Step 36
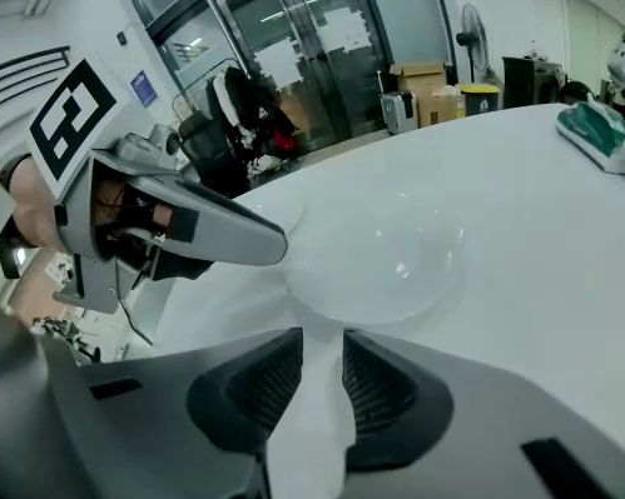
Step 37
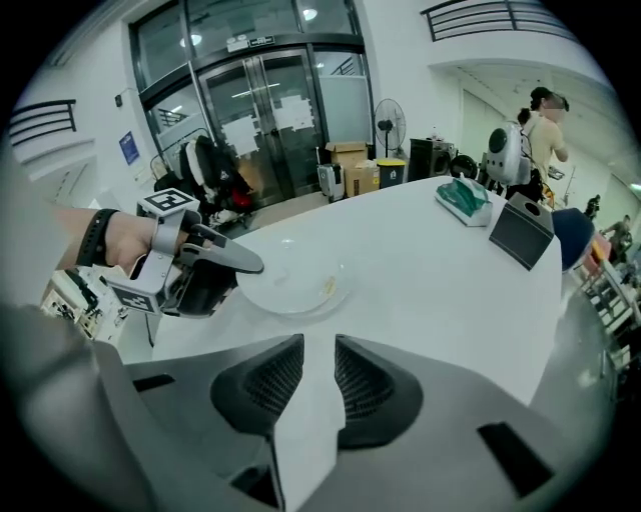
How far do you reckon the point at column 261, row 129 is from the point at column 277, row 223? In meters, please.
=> 2.51 meters
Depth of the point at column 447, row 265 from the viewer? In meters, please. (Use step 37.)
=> 0.23 meters
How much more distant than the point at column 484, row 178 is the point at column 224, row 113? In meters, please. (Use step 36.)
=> 1.47 meters
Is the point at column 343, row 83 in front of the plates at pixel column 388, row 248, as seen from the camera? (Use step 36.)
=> no
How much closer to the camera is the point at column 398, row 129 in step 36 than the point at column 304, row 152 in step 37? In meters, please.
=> 0.59 meters
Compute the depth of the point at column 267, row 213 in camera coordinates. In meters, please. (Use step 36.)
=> 0.32 meters
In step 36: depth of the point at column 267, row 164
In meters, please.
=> 2.24 meters
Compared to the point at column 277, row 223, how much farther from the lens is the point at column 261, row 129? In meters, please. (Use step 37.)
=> 1.38 meters
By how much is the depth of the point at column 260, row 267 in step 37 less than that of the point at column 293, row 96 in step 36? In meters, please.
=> 1.83 meters
